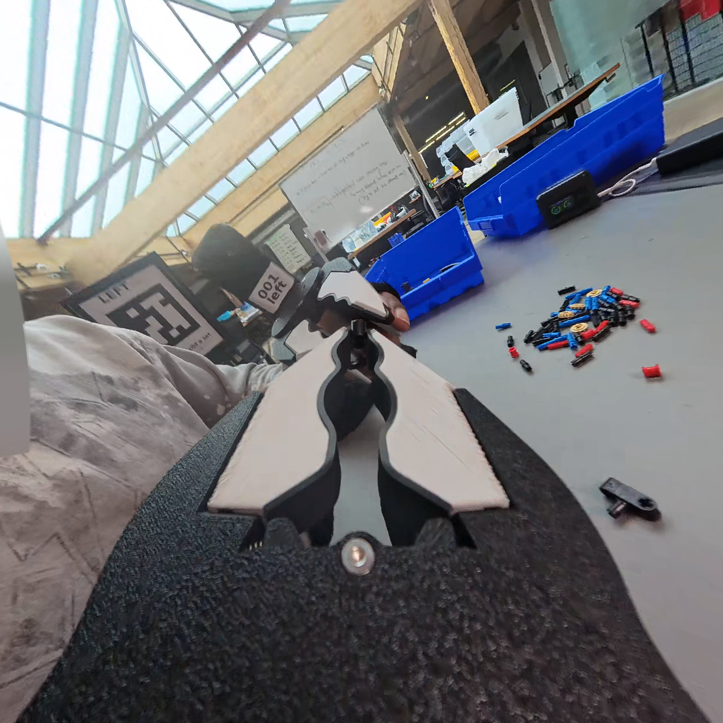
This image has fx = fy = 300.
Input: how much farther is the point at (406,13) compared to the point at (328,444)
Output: Close to 4.16 m.
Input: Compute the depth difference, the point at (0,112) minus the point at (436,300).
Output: 3.13 m behind.
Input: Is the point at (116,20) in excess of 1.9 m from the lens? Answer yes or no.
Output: yes
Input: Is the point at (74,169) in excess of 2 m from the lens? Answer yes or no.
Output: yes
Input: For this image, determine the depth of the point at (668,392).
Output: I'd say 0.18 m.
